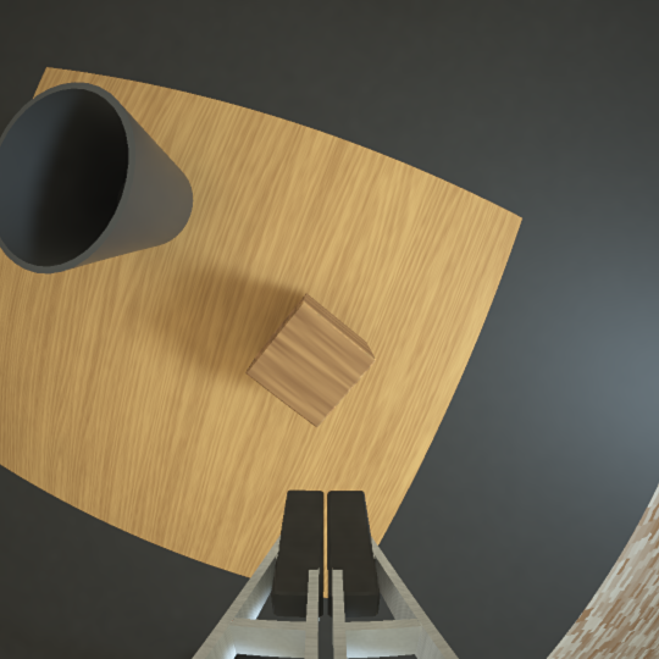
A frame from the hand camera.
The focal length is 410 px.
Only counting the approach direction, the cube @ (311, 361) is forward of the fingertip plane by 119mm.
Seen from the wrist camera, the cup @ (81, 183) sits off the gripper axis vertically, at 111mm up.
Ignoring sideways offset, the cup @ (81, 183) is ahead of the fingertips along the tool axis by 122mm.
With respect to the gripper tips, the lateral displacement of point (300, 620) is 26mm left.
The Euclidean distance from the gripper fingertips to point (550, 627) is 439mm.
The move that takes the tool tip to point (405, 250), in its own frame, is 50mm right, 66mm up and 170mm forward.
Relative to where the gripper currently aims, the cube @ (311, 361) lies 8mm left and 7mm up.
